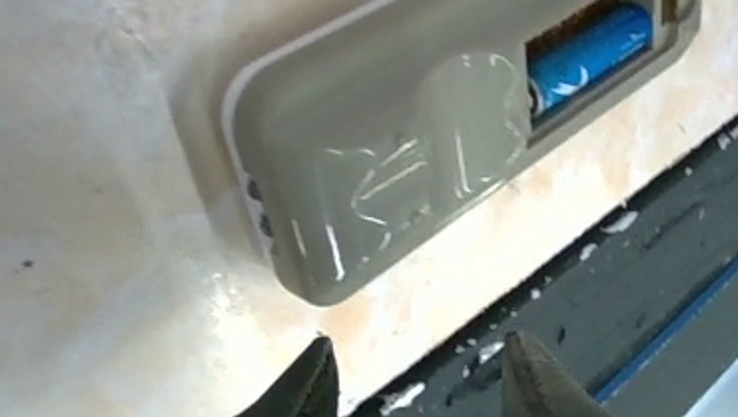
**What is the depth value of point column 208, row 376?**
approximately 173 mm

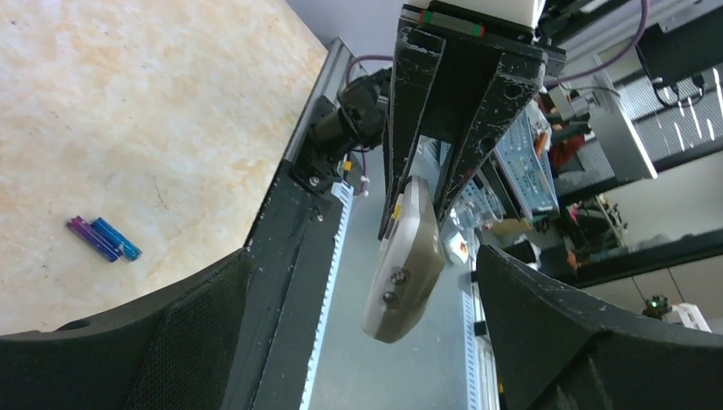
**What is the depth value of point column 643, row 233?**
approximately 3730 mm

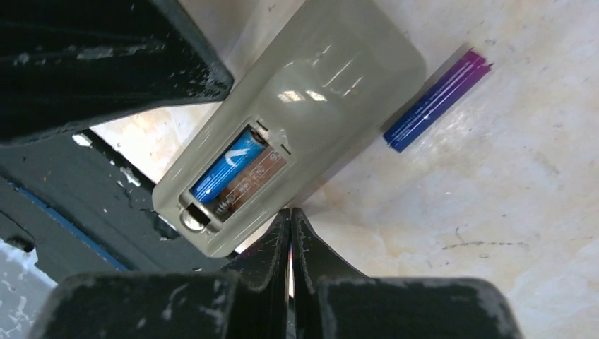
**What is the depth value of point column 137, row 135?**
approximately 156 mm

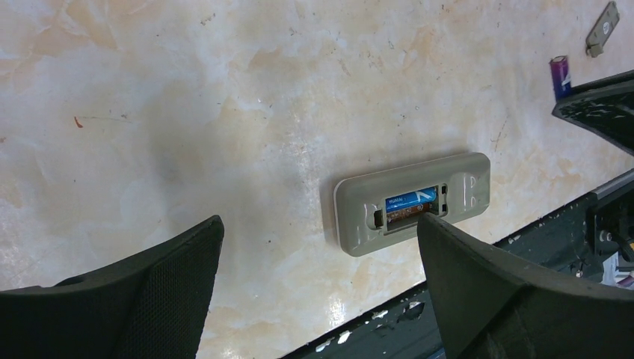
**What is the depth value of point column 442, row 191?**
approximately 222 mm

